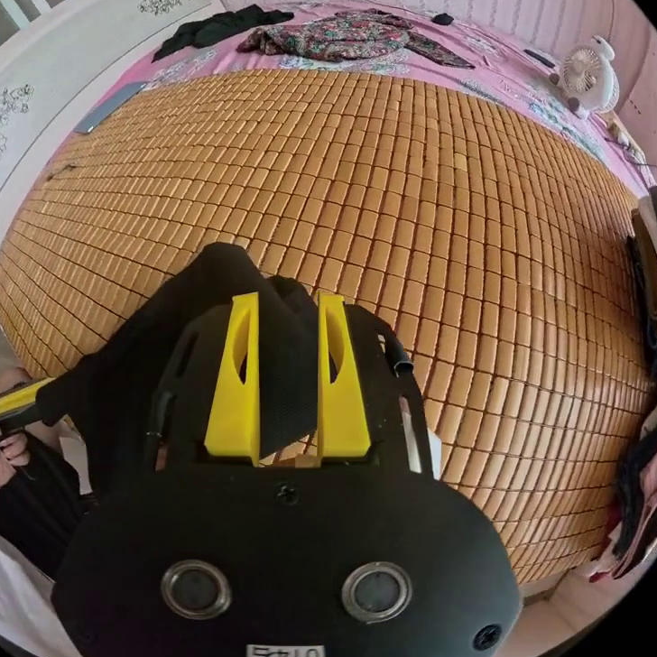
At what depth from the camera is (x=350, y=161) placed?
31.6cm

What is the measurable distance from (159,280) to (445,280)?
36.1 centimetres

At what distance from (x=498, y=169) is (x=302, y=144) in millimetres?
321

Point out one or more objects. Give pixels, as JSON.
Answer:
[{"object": "floral garment", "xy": [333, 39]}]

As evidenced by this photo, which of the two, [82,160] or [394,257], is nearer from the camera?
[394,257]

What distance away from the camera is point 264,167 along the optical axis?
1.040 ft

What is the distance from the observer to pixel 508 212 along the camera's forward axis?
0.955 ft

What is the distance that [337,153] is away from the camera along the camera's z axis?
0.319m

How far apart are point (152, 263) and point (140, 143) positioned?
0.357 metres

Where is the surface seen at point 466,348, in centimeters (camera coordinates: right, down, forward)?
(15.1, 2.5, 25.9)

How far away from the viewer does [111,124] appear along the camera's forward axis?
395 mm

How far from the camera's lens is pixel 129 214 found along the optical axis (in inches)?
12.30

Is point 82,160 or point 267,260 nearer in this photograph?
point 267,260

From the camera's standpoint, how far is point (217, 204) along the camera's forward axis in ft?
1.002

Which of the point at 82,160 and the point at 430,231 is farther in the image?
the point at 82,160

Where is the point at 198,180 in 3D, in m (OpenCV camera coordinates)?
(-0.199, -0.231, 0.315)

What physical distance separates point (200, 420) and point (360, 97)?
55.2 cm

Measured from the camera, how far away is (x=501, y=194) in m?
0.297
